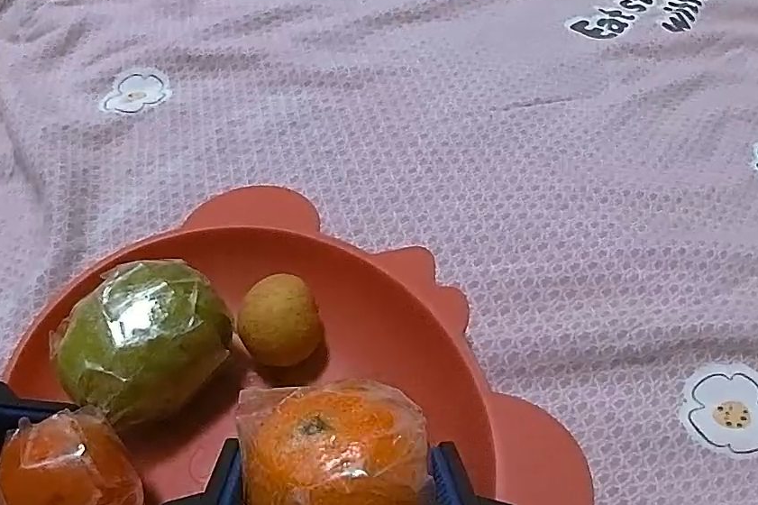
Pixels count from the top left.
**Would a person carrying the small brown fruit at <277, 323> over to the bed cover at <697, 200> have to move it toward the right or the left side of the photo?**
Right

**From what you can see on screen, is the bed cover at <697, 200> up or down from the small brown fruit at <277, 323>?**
Up

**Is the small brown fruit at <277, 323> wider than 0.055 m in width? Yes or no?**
No

